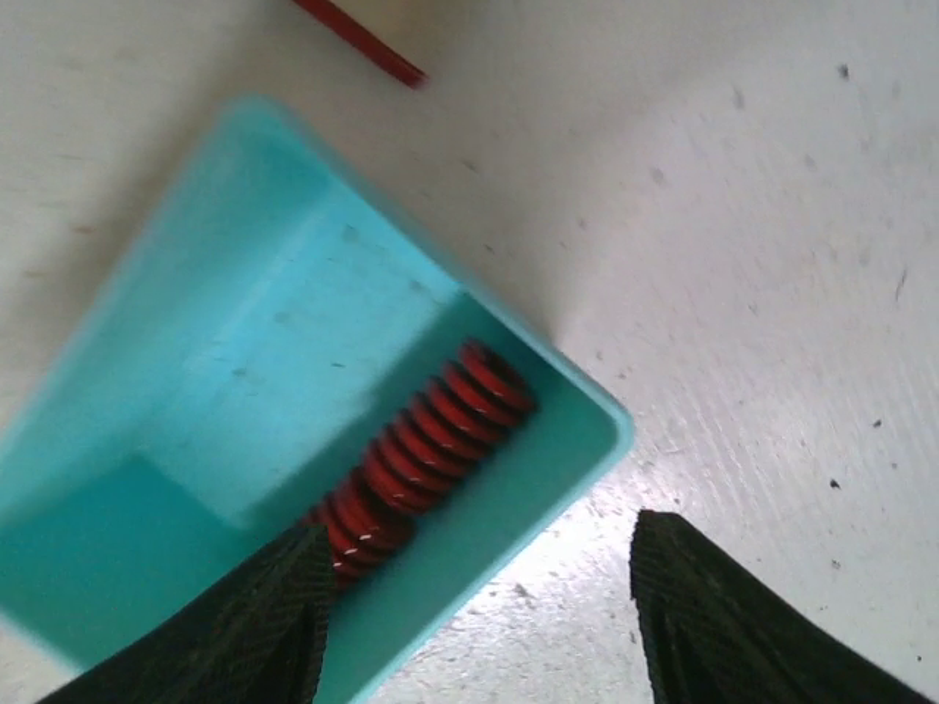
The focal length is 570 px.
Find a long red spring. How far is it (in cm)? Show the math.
Pixel: (426, 456)
Endpoints: (379, 433), (446, 498)
Size in pixels = sqrt((446 - 379)**2 + (498 - 433)**2) = 93 px
Actual size ~ 3.0 cm
Depth = focal length * actual size / size in pixels = 570 * 3.0 / 93 = 18.4 cm
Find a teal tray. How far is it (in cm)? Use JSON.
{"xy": [220, 368], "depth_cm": 19.5}
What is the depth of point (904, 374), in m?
0.185
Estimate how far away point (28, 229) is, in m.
0.190
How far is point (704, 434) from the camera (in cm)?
19.3
